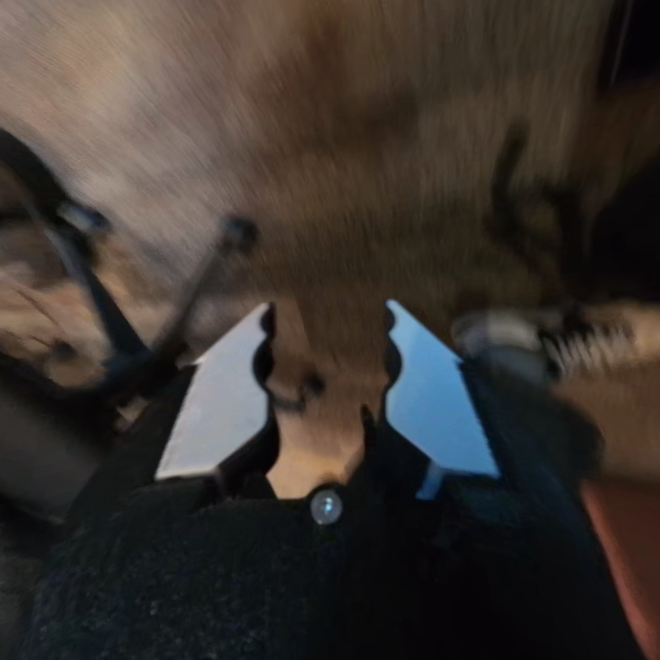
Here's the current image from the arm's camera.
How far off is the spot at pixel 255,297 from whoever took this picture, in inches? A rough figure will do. ~23 inches
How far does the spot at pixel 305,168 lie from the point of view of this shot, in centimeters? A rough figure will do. ~43 centimeters
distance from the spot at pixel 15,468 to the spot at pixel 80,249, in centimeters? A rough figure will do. ~54 centimeters
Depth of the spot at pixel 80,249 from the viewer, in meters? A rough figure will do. ~0.63 meters
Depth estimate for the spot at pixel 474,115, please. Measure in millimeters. ~340 millimeters
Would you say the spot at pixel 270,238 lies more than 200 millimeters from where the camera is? Yes
